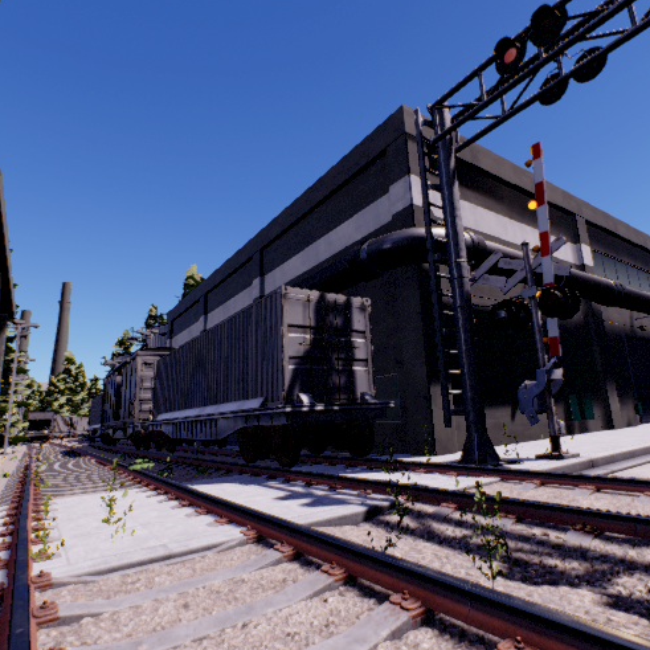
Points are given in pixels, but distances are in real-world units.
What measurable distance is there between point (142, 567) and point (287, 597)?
5.54 ft

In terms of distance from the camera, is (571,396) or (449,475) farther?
(571,396)

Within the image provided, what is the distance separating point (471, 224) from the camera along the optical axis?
1481 centimetres

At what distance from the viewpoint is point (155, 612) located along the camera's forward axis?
300 cm

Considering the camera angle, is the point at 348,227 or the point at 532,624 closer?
the point at 532,624

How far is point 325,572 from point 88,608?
1.65 meters

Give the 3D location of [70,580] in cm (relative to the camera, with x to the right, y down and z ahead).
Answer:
(-207, 210, 366)

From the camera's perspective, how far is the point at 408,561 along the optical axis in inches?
113

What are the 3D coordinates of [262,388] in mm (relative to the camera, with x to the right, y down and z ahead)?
(-1423, 1481, 10104)

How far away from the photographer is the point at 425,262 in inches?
472

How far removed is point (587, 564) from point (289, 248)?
709 inches

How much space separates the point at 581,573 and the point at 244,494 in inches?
209

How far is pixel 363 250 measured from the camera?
41.1 ft

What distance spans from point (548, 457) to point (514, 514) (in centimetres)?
530

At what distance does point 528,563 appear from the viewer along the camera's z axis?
359cm

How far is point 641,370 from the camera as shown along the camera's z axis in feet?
69.4

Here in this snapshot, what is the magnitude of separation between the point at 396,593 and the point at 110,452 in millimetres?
26971

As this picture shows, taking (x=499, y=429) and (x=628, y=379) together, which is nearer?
(x=499, y=429)

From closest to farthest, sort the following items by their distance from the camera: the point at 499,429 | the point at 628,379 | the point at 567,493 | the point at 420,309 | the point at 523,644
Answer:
the point at 523,644 → the point at 567,493 → the point at 420,309 → the point at 499,429 → the point at 628,379

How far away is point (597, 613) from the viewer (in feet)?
8.07

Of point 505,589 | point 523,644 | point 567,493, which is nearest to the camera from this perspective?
point 523,644

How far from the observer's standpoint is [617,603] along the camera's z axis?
273 centimetres

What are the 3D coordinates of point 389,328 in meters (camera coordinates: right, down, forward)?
(2.14, 0.11, 13.57)
